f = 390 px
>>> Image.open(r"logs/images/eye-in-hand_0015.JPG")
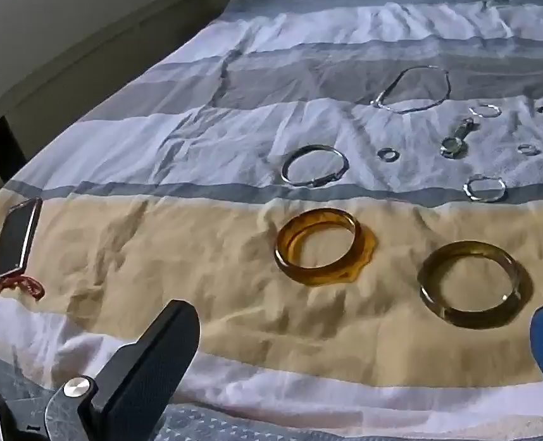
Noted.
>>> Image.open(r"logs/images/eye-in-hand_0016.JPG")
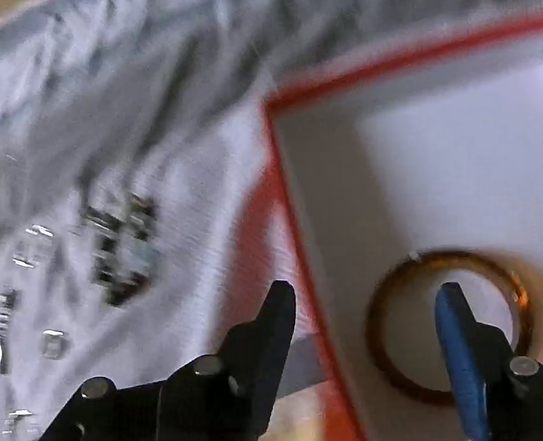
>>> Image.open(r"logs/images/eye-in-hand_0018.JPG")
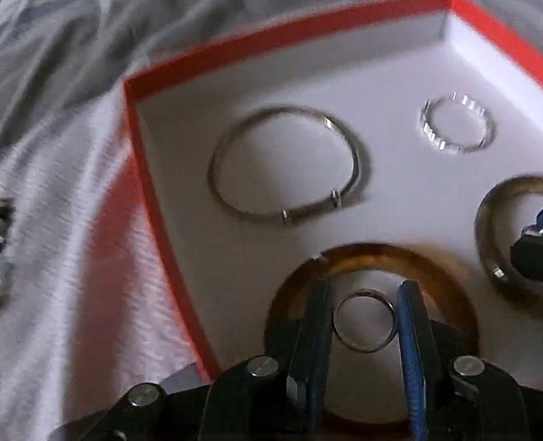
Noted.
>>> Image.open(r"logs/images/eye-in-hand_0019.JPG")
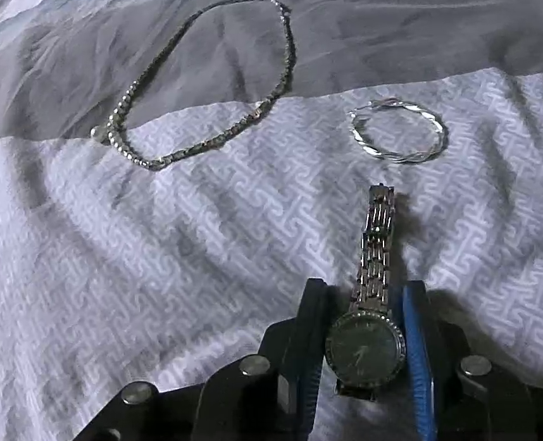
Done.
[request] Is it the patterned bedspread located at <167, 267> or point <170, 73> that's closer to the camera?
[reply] patterned bedspread located at <167, 267>
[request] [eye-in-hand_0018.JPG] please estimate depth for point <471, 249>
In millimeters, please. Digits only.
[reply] 146
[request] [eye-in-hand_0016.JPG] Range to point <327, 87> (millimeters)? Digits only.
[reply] 218
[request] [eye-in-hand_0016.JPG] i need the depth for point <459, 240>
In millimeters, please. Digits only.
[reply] 178
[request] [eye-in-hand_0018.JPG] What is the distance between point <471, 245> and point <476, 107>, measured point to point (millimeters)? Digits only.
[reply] 88
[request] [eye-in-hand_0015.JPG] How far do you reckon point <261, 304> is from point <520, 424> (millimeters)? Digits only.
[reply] 199
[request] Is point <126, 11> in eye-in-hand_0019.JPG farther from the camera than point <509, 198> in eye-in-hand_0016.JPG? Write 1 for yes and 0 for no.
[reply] 1
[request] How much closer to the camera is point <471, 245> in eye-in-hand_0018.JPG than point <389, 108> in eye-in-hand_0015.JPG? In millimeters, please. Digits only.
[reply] 312
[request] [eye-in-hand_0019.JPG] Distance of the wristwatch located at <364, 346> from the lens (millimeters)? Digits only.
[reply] 101
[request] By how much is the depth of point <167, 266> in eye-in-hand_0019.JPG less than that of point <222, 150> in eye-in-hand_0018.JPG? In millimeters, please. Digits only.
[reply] 57
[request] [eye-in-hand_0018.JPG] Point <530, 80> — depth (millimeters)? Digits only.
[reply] 170
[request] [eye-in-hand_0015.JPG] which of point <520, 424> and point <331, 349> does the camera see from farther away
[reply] point <331, 349>
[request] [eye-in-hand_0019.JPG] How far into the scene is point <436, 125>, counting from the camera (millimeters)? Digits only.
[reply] 145
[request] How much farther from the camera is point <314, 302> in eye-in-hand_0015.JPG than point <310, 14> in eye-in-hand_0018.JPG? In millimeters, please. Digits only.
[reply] 97
